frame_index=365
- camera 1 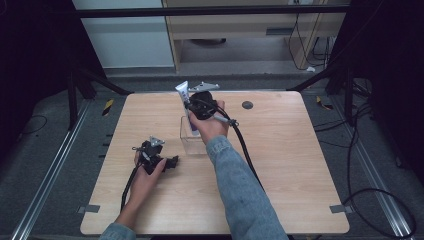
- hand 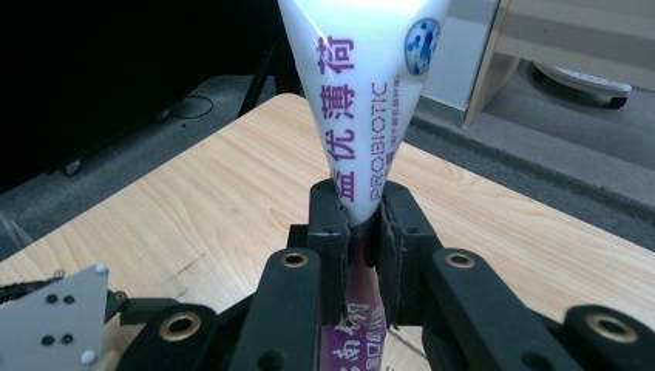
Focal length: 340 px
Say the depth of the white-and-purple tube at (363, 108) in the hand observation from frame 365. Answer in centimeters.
7.2

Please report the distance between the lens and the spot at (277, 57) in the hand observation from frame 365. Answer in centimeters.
138.5

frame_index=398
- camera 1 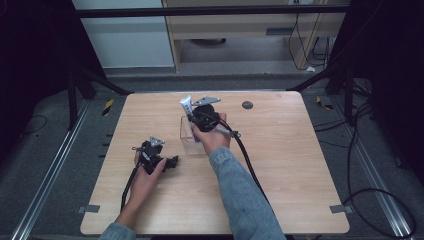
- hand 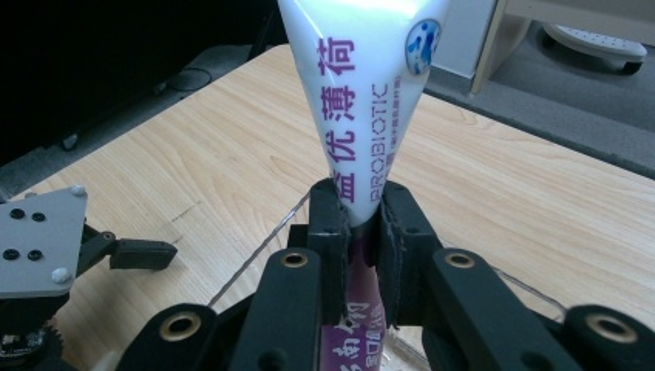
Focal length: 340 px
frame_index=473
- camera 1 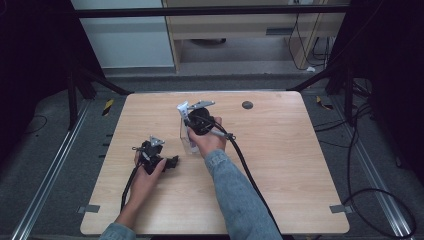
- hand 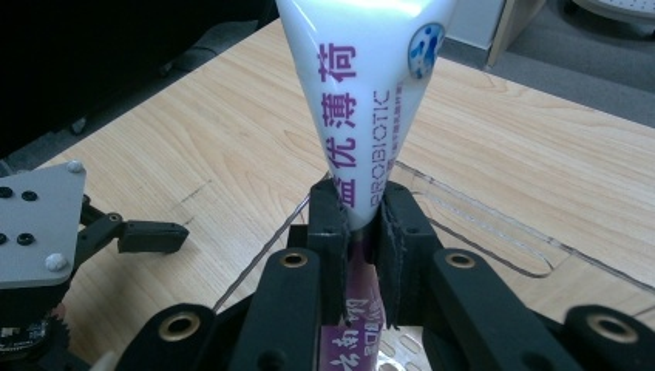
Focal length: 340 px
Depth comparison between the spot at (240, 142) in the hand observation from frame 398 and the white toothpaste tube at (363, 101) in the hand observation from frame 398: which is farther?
spot at (240, 142) in the hand observation from frame 398

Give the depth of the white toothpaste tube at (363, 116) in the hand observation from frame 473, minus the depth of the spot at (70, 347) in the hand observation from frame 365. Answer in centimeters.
-8.3

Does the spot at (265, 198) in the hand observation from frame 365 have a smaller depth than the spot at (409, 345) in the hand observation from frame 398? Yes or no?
no

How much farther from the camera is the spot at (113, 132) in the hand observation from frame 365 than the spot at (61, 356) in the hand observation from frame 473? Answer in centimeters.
122.2

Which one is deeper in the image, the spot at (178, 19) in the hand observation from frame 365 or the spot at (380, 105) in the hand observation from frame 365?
spot at (178, 19) in the hand observation from frame 365

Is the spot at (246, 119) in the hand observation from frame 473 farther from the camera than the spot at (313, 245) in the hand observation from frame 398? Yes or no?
yes

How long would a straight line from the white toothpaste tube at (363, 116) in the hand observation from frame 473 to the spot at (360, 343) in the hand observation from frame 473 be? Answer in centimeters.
7.0

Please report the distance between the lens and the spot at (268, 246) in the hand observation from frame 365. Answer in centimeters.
32.7

